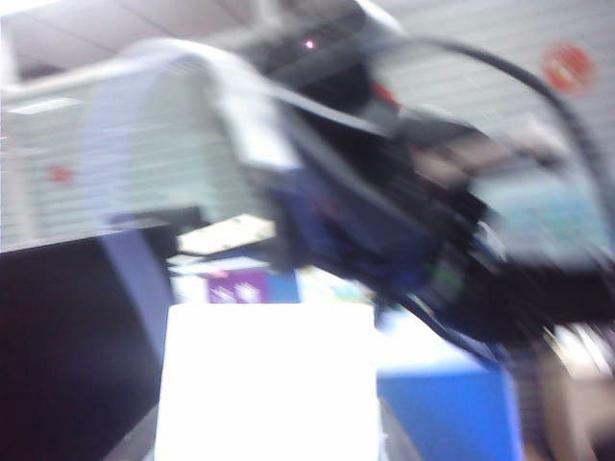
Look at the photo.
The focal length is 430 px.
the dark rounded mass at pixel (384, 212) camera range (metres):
0.173
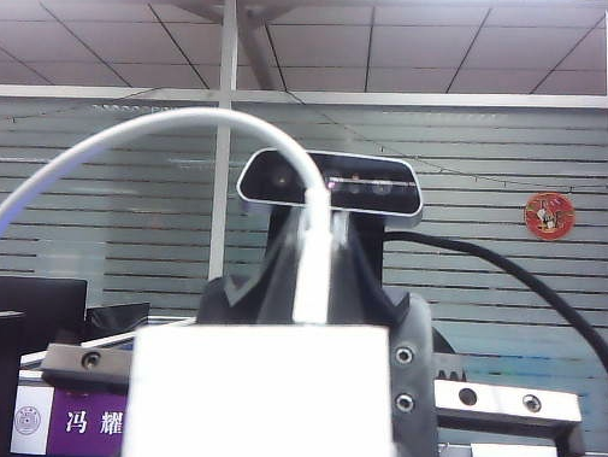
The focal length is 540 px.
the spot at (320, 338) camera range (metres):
0.089
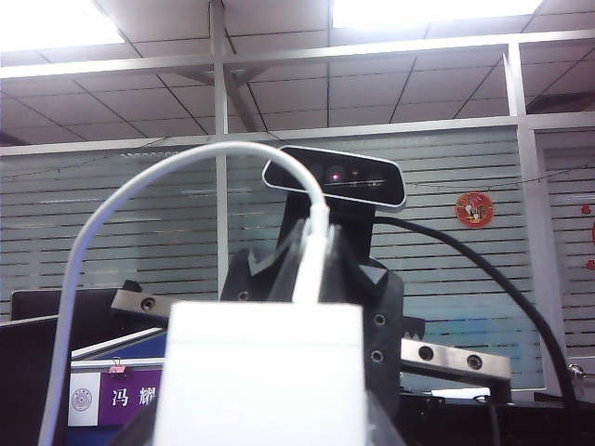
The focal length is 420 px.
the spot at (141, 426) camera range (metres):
0.082
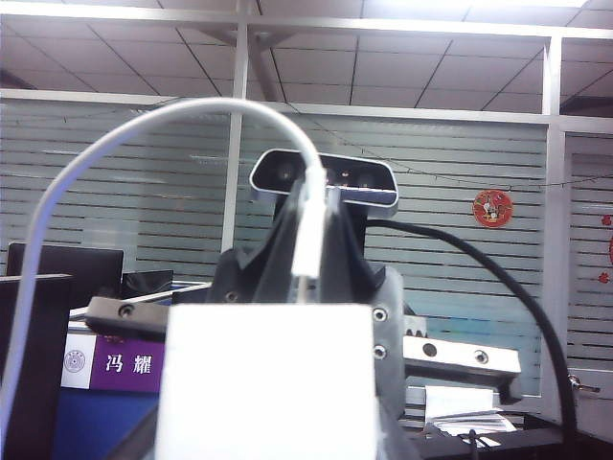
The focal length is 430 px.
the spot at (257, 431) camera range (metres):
0.081
